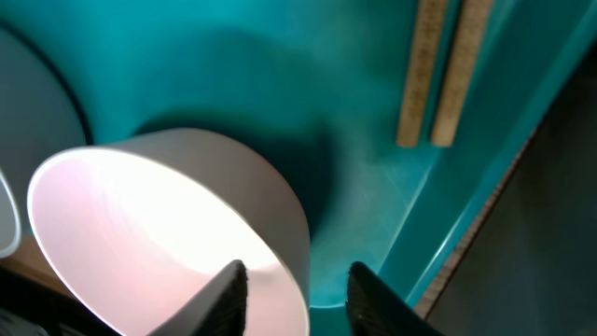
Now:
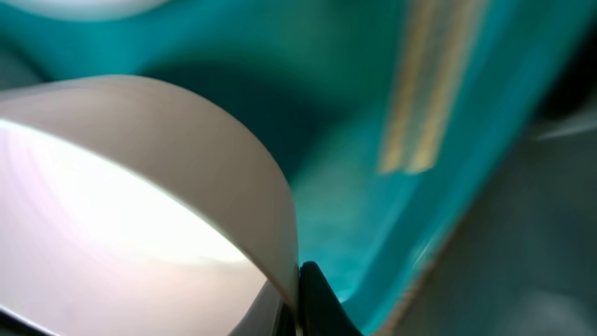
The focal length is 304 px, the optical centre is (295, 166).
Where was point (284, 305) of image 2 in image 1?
on the gripper
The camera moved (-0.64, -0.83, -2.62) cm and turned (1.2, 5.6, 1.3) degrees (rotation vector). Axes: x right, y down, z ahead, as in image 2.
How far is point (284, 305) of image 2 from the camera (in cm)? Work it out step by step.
Match in image 1: it moves with the camera, so can't triangulate
Estimated depth ≈ 6.7 cm
